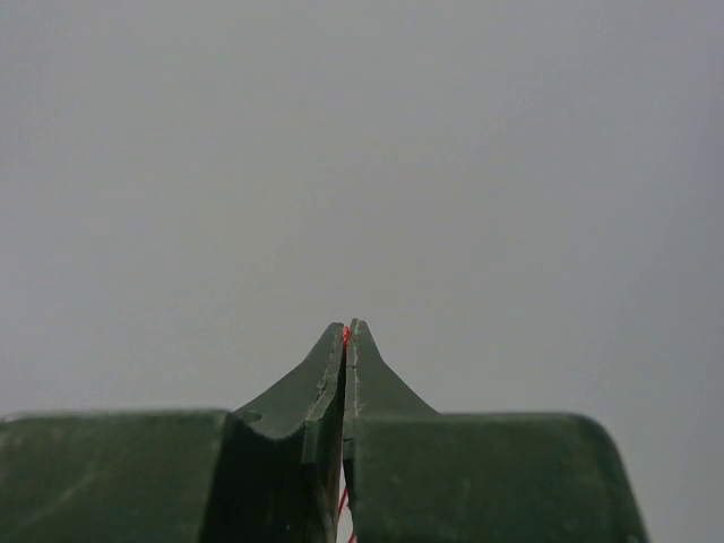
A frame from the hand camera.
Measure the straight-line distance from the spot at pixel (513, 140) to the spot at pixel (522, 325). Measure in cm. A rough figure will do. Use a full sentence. The vector from the spot at pixel (513, 140) to the spot at pixel (522, 325) has a length of 21 centimeters.
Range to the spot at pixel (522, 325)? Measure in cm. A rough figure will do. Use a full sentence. The camera sees the spot at pixel (522, 325) at a depth of 51 centimeters.
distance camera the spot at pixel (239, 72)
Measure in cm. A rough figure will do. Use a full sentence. The camera is separated from the spot at pixel (239, 72) by 51 centimeters.
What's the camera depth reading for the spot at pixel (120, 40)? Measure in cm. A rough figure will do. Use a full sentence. Measured from the camera, the spot at pixel (120, 40) is 53 centimeters away.
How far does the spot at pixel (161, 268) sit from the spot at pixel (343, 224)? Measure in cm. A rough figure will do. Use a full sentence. From the spot at pixel (343, 224) to the spot at pixel (161, 268) it is 24 centimeters.
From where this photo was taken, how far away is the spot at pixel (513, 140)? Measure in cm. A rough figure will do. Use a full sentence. In camera coordinates, the spot at pixel (513, 140) has a depth of 49 centimeters.
